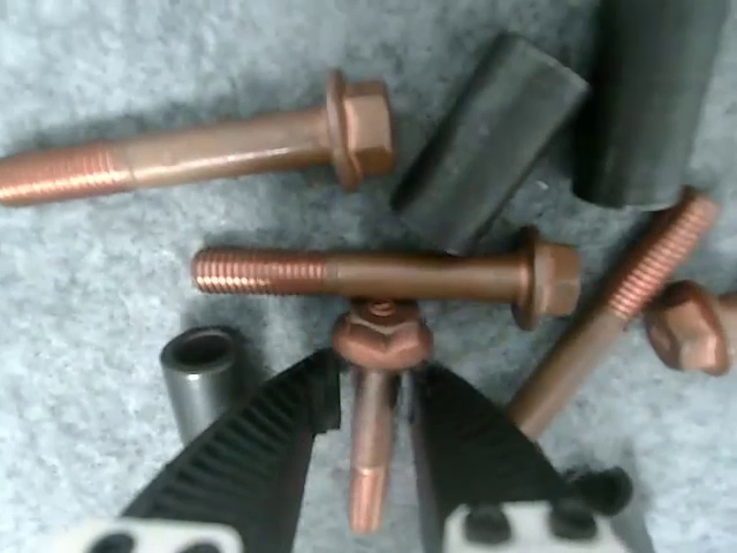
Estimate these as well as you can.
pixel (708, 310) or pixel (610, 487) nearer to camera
pixel (708, 310)
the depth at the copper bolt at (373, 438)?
That's 12.6 cm.
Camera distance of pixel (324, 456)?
Around 14.9 cm.
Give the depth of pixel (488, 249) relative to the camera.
It's 11.7 cm away.
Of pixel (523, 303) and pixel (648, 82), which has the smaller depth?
Pixel (648, 82) is closer to the camera.
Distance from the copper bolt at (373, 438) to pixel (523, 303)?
~4.9 cm
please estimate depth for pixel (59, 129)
That's 11.1 cm.
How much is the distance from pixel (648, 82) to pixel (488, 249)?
Somewhere around 4.5 cm.
